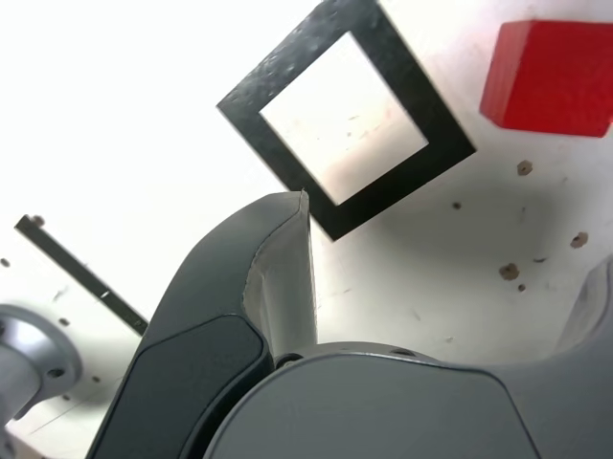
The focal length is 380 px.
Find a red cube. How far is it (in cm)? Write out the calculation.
Pixel: (551, 77)
Edges: (545, 133), (551, 20)
Size in pixels = sqrt((551 - 545)^2 + (133 - 20)^2) = 113 px
Physical size: about 4.0 cm
Depth = focal length * physical size / size in pixels = 380 * 4.0 / 113 = 13.5 cm
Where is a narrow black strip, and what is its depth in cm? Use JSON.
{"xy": [81, 273], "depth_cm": 28.8}
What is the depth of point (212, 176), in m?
0.230
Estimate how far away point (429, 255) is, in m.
0.229
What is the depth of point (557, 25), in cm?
13.3
